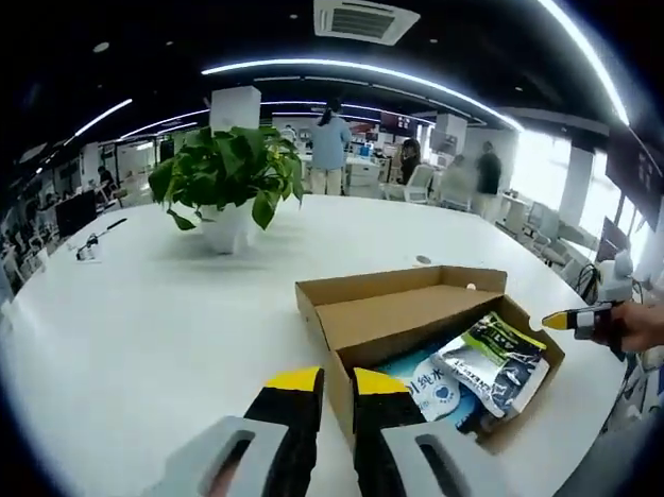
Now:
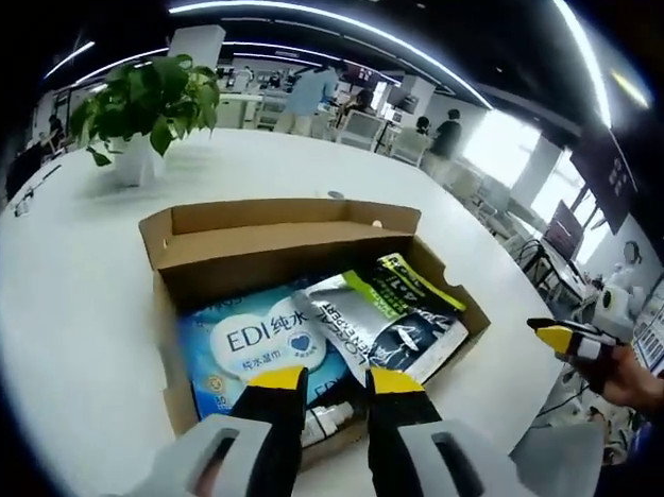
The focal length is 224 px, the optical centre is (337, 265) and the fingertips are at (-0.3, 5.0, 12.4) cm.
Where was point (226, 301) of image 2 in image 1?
[380, 367]
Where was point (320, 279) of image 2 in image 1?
[446, 342]
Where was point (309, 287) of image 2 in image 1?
[440, 349]
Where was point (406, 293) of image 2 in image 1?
[505, 343]
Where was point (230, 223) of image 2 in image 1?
[350, 296]
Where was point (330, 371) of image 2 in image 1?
[464, 409]
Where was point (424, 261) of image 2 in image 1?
[513, 315]
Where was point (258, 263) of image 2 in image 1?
[403, 336]
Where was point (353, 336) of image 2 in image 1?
[478, 382]
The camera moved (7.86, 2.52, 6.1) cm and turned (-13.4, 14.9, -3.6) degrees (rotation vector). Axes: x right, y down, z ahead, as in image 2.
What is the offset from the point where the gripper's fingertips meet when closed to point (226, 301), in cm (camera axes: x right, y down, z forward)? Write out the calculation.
Same point in image 1: (380, 367)
Lens distortion: too large to triangulate
Estimated depth ~ 18.6 cm
Right of the camera ~ -10.1 cm
Down from the camera ~ 3.3 cm
Offset = (right, down, depth) - fingertips = (-10.1, 3.3, 18.6) - (-0.3, 5.0, 12.4) = (-9.8, -1.7, 6.2) cm
If I closed now, would that point be between the fingertips? no
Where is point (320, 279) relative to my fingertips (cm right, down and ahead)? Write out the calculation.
Same point in image 1: (446, 342)
Lens distortion: too large to triangulate
Estimated depth ~ 22.8 cm
Right of the camera = (x - centre x) * depth / focal length = (320 - 337) * 22.8 / 224 = -1.7 cm
Down from the camera = (y - centre y) * depth / focal length = (279 - 265) * 22.8 / 224 = 1.4 cm
Offset = (right, down, depth) - fingertips = (-1.7, 1.4, 22.8) - (-0.3, 5.0, 12.4) = (-1.4, -3.6, 10.4) cm
If I closed now, would that point be between the fingertips? no
